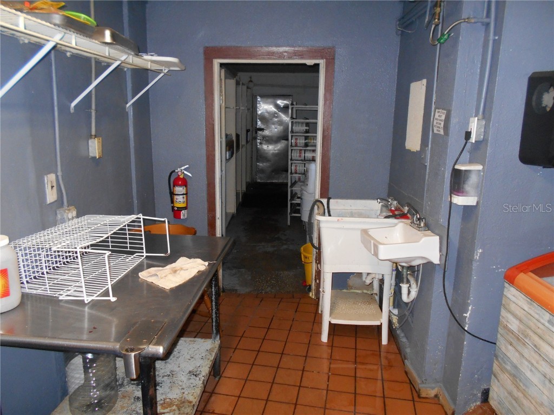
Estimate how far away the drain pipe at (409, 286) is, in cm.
231.1
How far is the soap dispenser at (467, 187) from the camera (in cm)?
191.1
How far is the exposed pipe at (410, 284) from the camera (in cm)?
231.1
